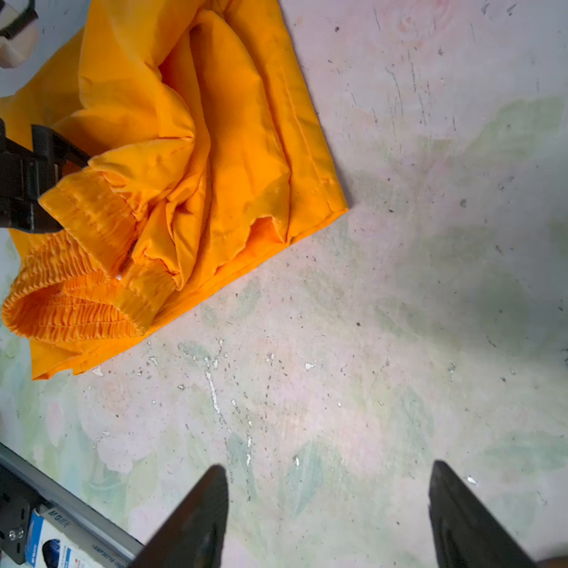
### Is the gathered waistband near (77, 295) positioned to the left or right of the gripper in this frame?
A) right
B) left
B

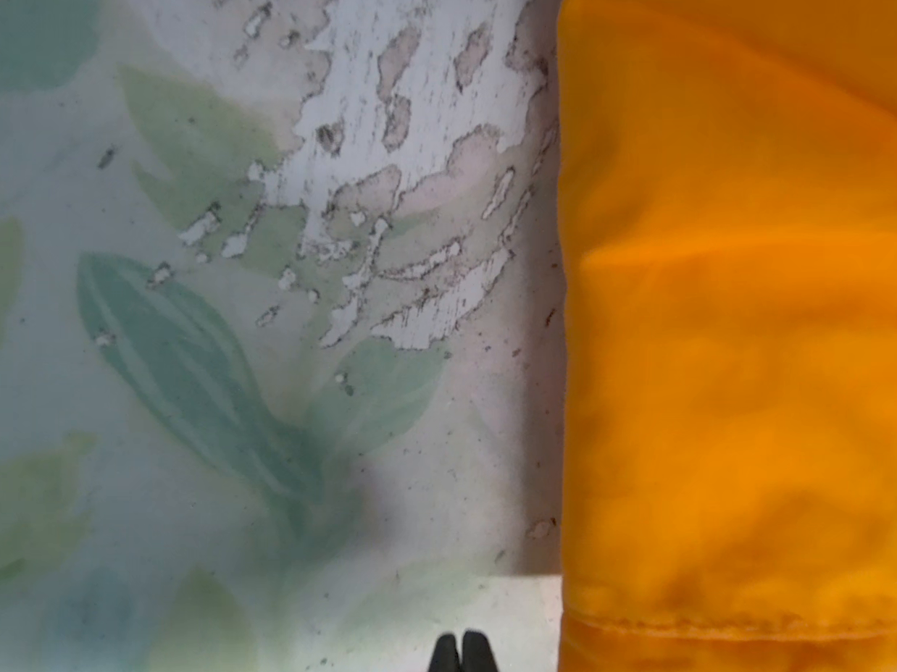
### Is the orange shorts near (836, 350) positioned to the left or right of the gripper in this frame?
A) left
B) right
B

